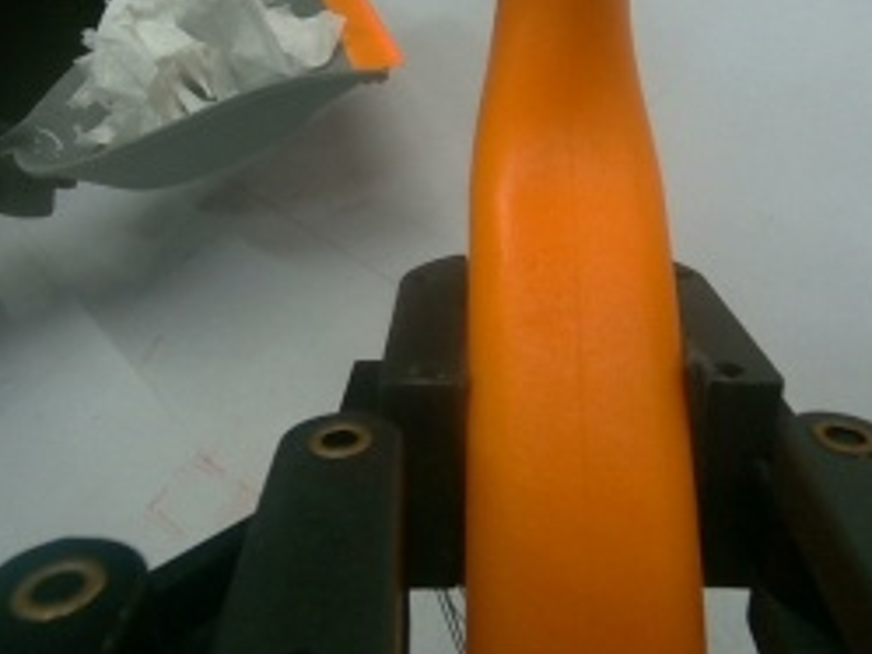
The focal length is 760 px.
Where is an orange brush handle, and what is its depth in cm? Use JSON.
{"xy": [579, 515], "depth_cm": 7.1}
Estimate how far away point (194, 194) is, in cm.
39.1
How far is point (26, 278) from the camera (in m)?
0.39
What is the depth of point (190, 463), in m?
0.27
